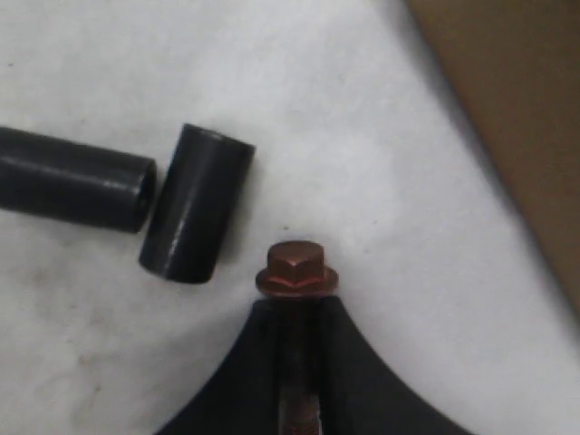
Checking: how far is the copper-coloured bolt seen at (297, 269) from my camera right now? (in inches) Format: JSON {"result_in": 4.0}
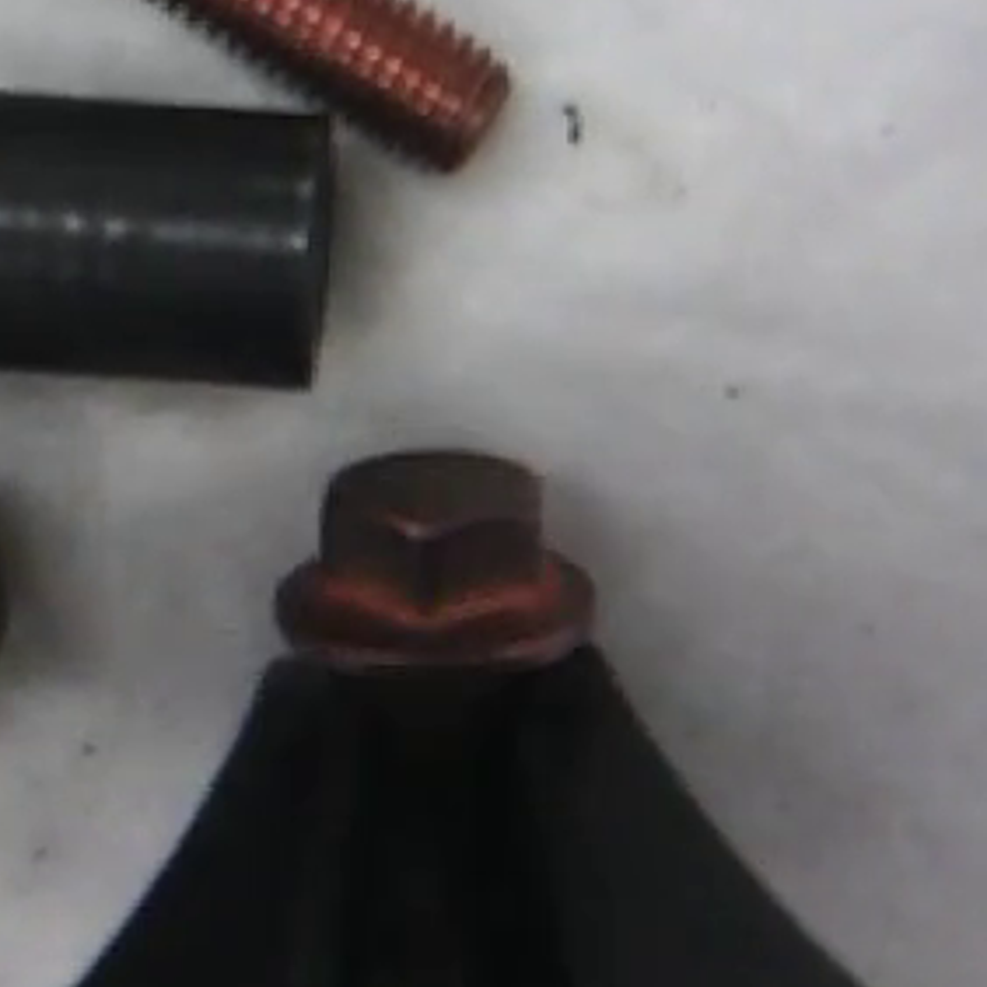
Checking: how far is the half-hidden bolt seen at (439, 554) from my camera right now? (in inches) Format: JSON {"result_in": 4.0}
